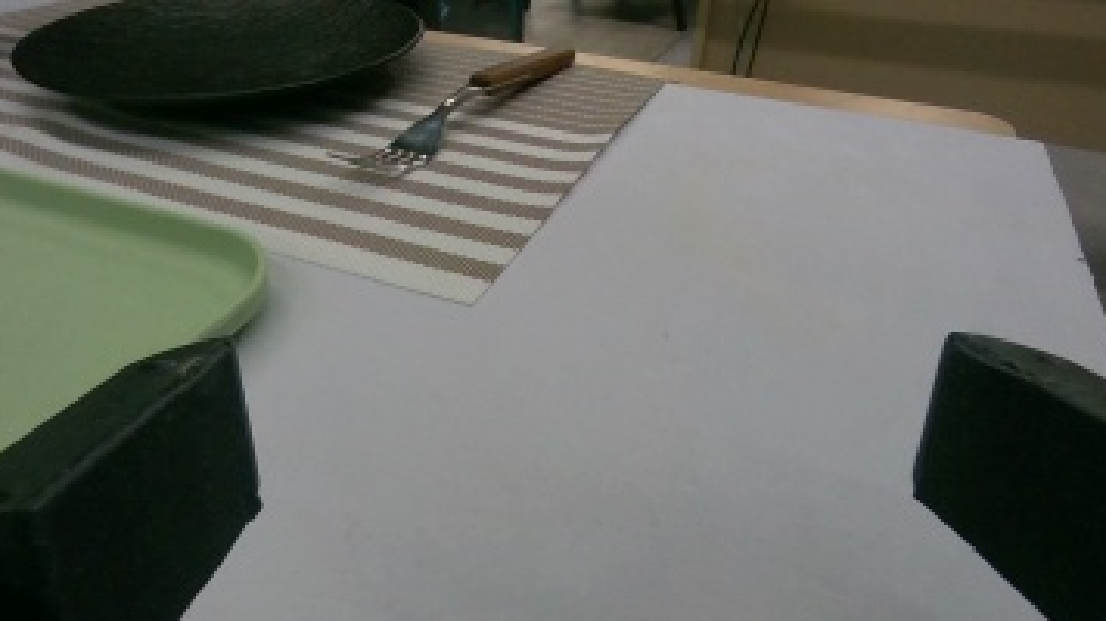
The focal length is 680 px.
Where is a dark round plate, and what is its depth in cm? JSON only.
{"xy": [138, 54], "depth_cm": 37.6}
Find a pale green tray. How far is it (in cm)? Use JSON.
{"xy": [51, 281], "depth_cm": 22.1}
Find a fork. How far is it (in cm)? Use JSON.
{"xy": [414, 147], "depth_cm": 30.6}
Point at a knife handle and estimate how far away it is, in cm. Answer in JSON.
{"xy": [545, 63], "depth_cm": 38.3}
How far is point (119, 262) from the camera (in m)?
0.229
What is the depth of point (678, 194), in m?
0.281
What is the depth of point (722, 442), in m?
0.178
